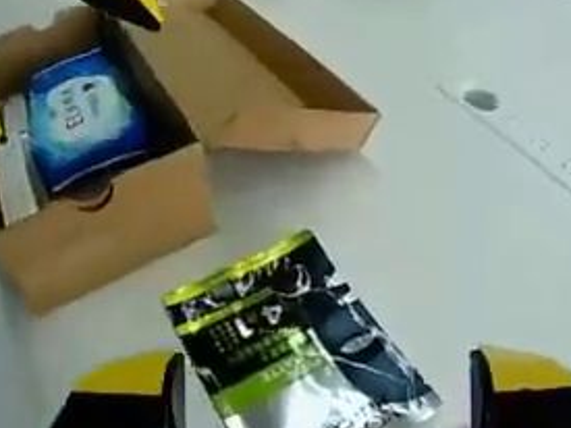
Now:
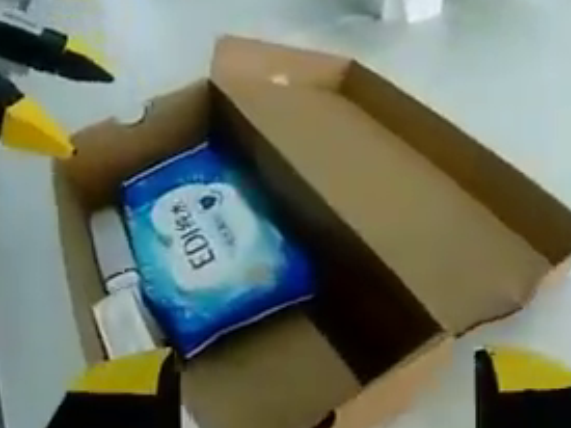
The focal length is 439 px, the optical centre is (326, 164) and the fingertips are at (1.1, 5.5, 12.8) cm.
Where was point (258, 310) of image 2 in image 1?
[106, 157]
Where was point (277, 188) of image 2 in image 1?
[137, 77]
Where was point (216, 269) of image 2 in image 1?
[83, 129]
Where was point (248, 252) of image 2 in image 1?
[107, 119]
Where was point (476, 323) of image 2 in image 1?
[231, 147]
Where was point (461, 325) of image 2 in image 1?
[215, 142]
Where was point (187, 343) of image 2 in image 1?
[55, 177]
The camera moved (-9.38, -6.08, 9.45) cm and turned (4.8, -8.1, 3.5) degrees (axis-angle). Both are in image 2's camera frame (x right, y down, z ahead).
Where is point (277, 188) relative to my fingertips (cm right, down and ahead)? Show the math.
In image 1: (137, 77)
Lens distortion: too large to triangulate
Depth: about 30.4 cm
Right of the camera = (x - centre x) * depth / focal length = (277 - 326) * 30.4 / 439 = -3.4 cm
Down from the camera = (y - centre y) * depth / focal length = (188 - 164) * 30.4 / 439 = 1.7 cm
Offset = (right, down, depth) - fingertips = (-3.4, 1.7, 30.4) - (1.1, 5.5, 12.8) = (-4.5, -3.8, 17.6) cm
Between the fingers? no
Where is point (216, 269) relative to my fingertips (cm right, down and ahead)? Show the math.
In image 1: (83, 129)
Lens distortion: too large to triangulate
Depth: about 28.5 cm
Right of the camera: about -7.4 cm
Down from the camera: about 7.1 cm
Offset = (right, down, depth) - fingertips = (-7.4, 7.1, 28.5) - (1.1, 5.5, 12.8) = (-8.5, 1.6, 15.7) cm
Between the fingers? no
